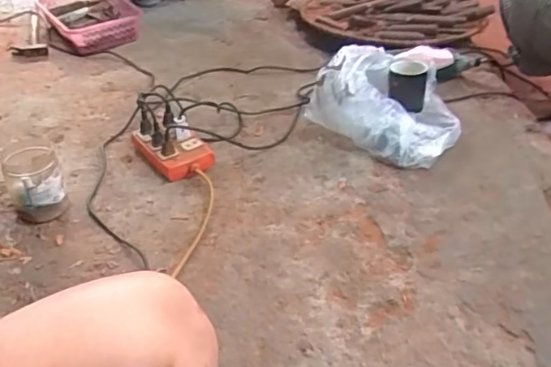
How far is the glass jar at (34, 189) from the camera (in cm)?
96.8
